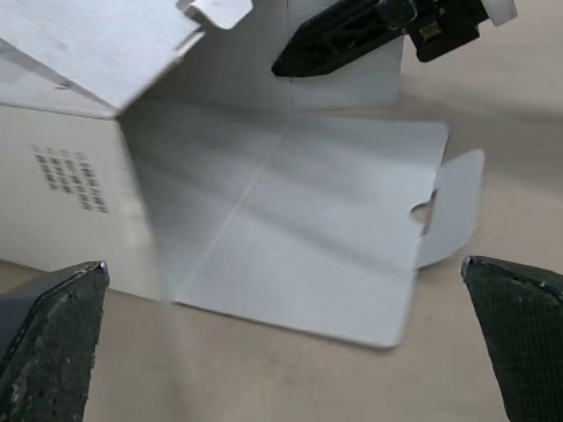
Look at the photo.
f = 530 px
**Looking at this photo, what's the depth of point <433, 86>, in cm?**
30.4 centimetres

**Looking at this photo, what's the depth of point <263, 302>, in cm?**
19.0 centimetres

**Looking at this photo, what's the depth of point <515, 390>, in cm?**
8.6 centimetres

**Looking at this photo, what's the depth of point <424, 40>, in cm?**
23.8 centimetres

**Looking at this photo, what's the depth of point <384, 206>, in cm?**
22.8 centimetres

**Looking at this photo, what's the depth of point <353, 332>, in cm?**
17.5 centimetres

